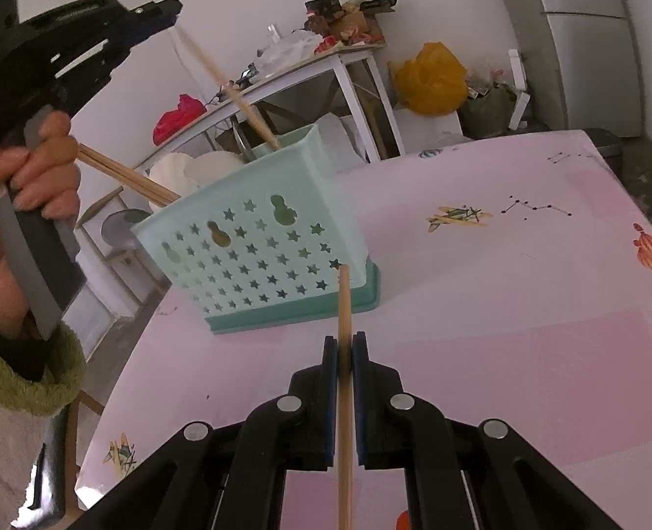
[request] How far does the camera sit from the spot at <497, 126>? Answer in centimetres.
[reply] 147.5 centimetres.
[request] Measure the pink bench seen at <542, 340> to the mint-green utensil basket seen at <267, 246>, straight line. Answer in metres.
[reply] 0.204 metres.
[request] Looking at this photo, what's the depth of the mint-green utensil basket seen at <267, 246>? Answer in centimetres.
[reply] 22.1 centimetres.
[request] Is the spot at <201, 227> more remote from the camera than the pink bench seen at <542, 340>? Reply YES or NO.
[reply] YES.
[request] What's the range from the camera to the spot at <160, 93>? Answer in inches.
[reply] 73.3 inches.
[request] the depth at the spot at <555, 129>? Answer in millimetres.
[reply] 1257 millimetres.
